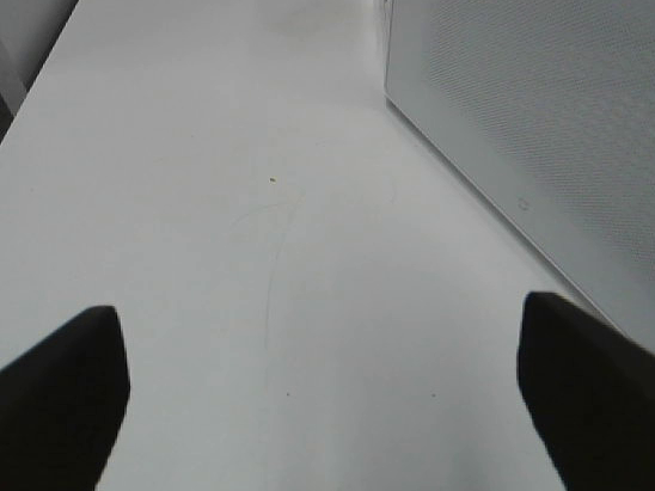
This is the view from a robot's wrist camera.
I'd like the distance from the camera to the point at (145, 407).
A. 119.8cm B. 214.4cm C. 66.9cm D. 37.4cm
D
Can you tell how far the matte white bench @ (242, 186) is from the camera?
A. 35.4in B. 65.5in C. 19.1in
C
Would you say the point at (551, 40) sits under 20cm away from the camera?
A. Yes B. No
B
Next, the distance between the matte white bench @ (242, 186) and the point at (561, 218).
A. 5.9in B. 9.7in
B
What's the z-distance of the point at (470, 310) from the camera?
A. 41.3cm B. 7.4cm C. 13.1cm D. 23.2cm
A
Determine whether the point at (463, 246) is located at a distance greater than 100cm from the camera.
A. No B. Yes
A
